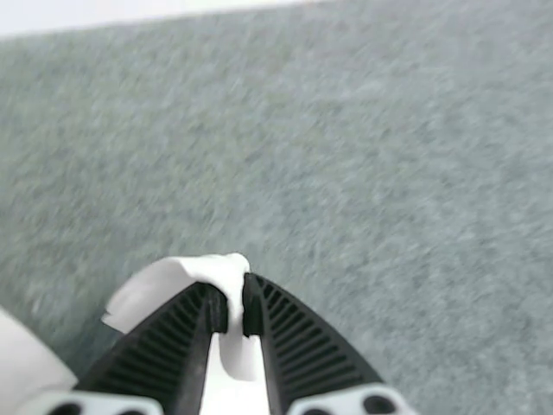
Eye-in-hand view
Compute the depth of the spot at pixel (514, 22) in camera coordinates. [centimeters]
38.7 centimeters or so.

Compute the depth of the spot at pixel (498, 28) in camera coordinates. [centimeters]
37.8 centimeters or so.

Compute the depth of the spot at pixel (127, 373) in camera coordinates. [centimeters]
8.2 centimeters or so.

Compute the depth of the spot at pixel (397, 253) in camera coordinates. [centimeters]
23.5 centimeters or so.

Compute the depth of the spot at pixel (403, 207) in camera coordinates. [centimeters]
25.4 centimeters or so.

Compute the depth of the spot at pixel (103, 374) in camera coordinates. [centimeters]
8.1 centimeters or so.

